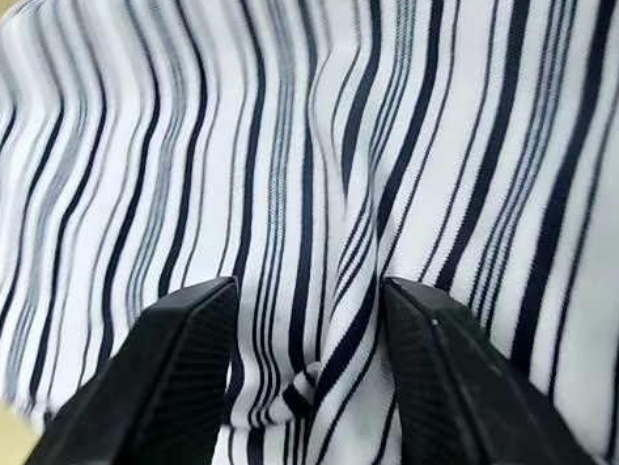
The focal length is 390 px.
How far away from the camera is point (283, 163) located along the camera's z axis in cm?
12.1

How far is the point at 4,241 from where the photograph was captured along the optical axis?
6.25 inches

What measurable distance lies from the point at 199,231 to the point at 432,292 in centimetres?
8.1

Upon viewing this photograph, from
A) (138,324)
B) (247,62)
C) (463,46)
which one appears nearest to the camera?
(138,324)

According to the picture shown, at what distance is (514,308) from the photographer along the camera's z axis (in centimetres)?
8.4

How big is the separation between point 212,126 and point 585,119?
106 millimetres

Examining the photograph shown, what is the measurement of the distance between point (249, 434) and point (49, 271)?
0.098m

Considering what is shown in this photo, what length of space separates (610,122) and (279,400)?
10.1cm

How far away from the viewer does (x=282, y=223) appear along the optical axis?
11.6 centimetres

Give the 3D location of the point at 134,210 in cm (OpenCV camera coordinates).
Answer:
(-6.0, -0.7, 14.0)

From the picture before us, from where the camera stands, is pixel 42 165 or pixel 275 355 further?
pixel 42 165

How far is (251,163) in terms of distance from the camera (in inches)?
5.02

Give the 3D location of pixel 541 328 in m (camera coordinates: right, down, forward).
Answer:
(0.049, 0.020, 0.081)

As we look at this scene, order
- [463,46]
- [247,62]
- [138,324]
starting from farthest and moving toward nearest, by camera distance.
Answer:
[247,62] > [463,46] > [138,324]

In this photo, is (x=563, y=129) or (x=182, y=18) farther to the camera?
(x=182, y=18)

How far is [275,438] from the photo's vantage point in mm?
99

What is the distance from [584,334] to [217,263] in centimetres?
9.6

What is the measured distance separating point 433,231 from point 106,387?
7.4cm

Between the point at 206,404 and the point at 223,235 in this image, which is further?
the point at 223,235

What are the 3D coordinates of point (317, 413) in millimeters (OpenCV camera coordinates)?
(2, 42, 88)

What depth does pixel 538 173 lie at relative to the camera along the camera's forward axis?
85mm

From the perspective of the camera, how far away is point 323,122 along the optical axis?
4.53 inches

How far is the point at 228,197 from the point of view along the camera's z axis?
0.128 m
